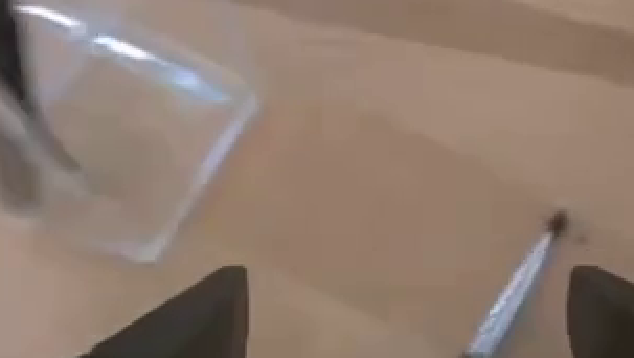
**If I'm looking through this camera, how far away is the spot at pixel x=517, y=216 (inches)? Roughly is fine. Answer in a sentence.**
Measured from the camera, the spot at pixel x=517, y=216 is 6 inches away.

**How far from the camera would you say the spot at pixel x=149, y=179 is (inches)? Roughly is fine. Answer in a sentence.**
Relative to the camera, the spot at pixel x=149, y=179 sits at a depth of 7 inches.

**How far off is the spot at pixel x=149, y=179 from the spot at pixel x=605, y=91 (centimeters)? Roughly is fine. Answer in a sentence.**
The real-world distance between the spot at pixel x=605, y=91 and the spot at pixel x=149, y=179 is approximately 11 centimeters.

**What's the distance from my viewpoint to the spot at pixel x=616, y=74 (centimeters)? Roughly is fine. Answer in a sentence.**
The range from the camera to the spot at pixel x=616, y=74 is 16 centimeters.

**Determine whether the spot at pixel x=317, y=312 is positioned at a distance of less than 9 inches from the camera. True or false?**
true

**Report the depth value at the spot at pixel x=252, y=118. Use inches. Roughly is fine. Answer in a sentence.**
The camera is separated from the spot at pixel x=252, y=118 by 7 inches.

